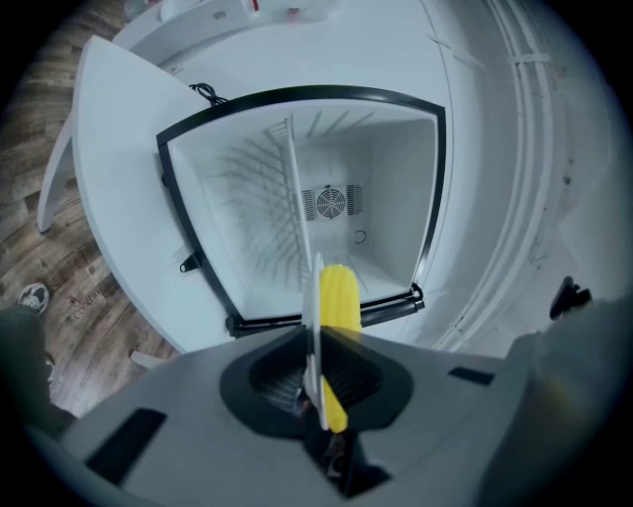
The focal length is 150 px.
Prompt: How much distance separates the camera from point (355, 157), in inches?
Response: 14.0 inches

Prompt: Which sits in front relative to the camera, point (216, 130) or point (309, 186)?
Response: point (216, 130)

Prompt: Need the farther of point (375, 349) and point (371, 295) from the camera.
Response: point (371, 295)

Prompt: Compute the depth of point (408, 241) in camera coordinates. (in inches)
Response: 12.0 inches

